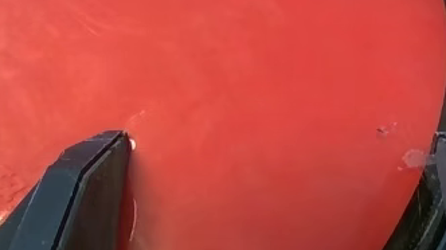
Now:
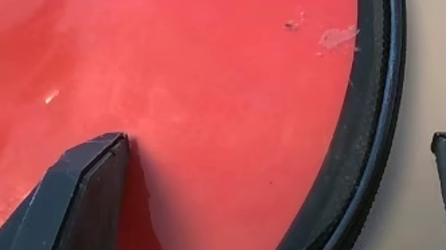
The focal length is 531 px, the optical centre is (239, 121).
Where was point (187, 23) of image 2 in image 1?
[281, 56]
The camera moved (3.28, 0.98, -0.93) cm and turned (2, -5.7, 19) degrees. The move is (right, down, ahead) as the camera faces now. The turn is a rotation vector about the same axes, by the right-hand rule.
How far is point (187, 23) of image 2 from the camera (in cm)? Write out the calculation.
In image 1: (281, 56)
Lens distortion: small
Without the rotation = (281, 56) rotated by (-2, 5.7, -19) degrees = (313, 55)
Shift in x = 313 - 187 = 126 px
Pixels from centre = 313 - 239 = 74 px
Depth = (focal length * move right - pixels from centre * move ahead) / shift = (531 * 3.28 - 74 * (-0.93)) / 126 = (1741.68 - (-68.82)) / 126 = 1810.5 / 126 = 14.4 cm
